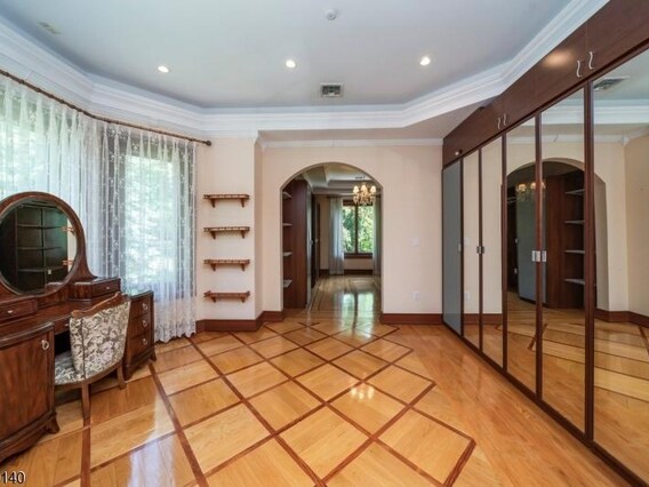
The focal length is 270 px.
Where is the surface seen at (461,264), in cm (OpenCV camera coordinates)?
(170, 26, 329)

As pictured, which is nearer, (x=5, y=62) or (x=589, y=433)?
(x=589, y=433)

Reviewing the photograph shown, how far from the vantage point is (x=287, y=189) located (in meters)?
4.96

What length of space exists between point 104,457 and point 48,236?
1.84 metres

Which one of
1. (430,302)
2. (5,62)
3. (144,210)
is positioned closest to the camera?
(5,62)

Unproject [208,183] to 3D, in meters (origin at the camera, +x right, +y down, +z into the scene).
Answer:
(-1.57, -0.82, 3.65)

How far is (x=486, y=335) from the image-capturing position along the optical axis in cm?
280

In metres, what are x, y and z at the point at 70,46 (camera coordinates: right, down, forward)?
(-2.20, -1.71, 2.35)

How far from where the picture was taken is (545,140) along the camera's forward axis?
198 centimetres

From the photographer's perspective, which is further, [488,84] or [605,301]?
[488,84]

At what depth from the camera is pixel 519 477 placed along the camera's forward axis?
143cm

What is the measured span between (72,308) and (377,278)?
7198mm

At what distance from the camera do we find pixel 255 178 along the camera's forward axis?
3692 mm

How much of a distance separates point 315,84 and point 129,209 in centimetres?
250

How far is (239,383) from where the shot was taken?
239 cm

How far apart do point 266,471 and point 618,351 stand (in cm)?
213

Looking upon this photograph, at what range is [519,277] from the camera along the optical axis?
2326 mm

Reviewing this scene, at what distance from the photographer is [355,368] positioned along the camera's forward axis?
2.64 meters

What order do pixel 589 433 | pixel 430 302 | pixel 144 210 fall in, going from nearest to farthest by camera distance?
pixel 589 433, pixel 144 210, pixel 430 302

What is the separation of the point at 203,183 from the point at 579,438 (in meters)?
4.32

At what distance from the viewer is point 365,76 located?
8.96 feet

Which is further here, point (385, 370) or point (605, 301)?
point (385, 370)

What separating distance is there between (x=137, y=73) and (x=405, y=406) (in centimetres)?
396
